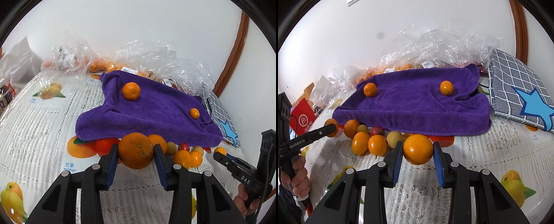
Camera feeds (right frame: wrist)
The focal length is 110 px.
<question>How far away from the viewer does point 342,112 sit? (in centimeters)</question>
<answer>21.1 cm</answer>
<question>So how far away from us is point 361,115 in this picture? (in centimeters)</question>
<answer>19.1 cm</answer>
<question>closer to camera: point 446,204 or point 382,54?</question>
<answer>Point 446,204</answer>
